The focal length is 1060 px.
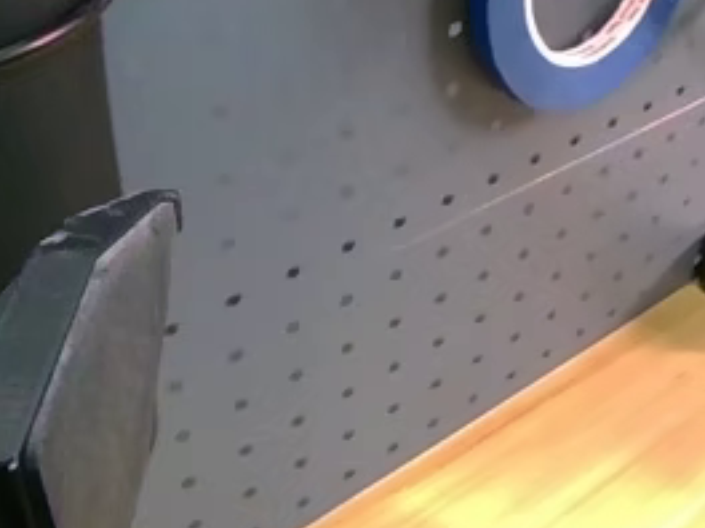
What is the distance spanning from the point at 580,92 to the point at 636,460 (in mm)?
175

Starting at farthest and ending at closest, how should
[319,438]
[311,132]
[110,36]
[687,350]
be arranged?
[687,350]
[319,438]
[311,132]
[110,36]

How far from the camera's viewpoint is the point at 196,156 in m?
0.319

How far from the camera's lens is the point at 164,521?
38.9 centimetres

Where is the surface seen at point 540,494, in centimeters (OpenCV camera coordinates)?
(8.1, 9.9, 45.9)

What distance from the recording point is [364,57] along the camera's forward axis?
1.121 feet

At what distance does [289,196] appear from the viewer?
35.1 centimetres

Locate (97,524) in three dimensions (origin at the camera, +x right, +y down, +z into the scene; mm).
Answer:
(-23, 23, 98)

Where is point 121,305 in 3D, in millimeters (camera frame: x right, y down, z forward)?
(-23, 4, 107)

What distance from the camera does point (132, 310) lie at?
0.361 ft

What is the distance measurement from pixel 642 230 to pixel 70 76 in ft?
1.276

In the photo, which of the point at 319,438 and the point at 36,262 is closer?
the point at 36,262

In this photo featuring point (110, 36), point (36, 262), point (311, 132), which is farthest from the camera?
point (311, 132)

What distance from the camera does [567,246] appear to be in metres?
0.472

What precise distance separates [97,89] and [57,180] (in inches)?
0.70

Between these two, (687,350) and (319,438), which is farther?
(687,350)

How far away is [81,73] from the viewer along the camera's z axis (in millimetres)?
171

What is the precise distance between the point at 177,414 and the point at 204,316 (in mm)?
39

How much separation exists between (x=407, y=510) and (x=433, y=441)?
3.7cm

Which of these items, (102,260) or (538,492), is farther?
(538,492)

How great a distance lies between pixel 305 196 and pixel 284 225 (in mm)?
12

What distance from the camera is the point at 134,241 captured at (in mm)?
111

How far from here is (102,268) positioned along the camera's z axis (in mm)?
102
